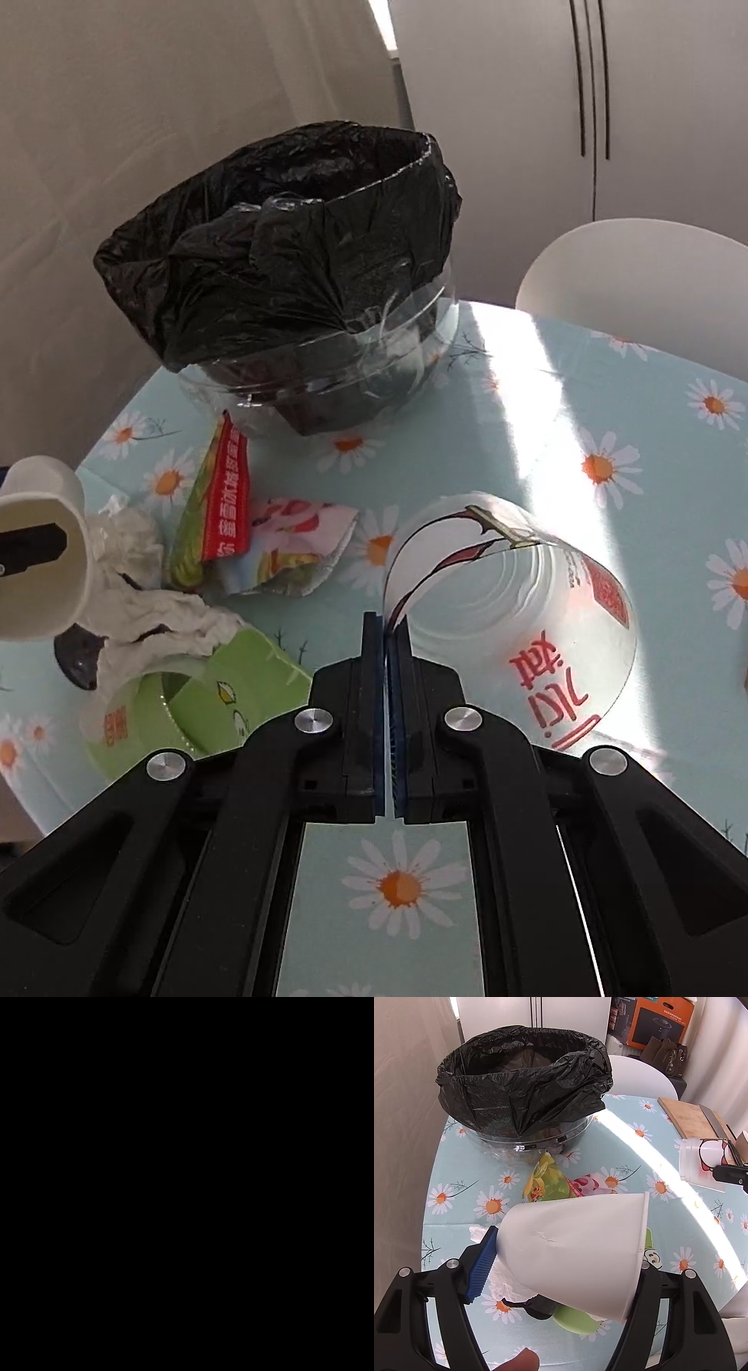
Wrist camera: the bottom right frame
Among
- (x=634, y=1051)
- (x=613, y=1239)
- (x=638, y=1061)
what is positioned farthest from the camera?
(x=634, y=1051)

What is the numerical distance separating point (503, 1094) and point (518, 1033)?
0.752 feet

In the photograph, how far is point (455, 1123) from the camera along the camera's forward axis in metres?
0.351

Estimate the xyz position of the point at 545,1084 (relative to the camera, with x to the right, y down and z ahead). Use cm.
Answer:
(-1.2, -8.6, 13.6)

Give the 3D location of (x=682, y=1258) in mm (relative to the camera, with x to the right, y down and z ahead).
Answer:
(219, 131, 241)

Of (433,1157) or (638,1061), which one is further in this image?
(433,1157)

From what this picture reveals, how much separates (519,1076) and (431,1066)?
0.748 metres

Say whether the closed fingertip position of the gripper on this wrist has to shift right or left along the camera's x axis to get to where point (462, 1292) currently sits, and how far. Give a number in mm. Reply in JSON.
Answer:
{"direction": "left", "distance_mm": 30}

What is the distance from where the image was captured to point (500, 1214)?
0.261m

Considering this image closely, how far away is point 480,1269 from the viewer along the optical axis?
0.247 feet

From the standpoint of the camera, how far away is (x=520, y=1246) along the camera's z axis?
0.318 ft

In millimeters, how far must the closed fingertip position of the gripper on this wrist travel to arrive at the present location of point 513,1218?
32

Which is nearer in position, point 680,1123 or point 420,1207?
point 680,1123

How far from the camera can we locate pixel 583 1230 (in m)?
0.090

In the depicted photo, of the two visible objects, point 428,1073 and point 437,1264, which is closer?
point 437,1264

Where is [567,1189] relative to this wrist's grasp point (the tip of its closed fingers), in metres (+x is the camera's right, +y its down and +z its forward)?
(0.018, -0.029, 0.085)

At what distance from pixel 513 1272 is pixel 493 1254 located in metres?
0.017

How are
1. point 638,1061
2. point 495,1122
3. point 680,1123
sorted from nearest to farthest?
point 495,1122, point 680,1123, point 638,1061

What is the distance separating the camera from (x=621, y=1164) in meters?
0.320

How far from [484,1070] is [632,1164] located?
344 millimetres

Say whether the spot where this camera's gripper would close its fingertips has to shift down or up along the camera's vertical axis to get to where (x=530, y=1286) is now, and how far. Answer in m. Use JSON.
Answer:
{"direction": "down", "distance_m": 0.026}

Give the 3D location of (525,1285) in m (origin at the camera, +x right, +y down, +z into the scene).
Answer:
(-0.020, 0.060, 0.092)

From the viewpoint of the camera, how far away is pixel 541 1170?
0.233 meters

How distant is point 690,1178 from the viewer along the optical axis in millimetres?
184

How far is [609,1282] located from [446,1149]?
380mm

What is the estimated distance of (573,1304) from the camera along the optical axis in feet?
0.259

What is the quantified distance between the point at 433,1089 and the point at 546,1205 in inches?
31.38
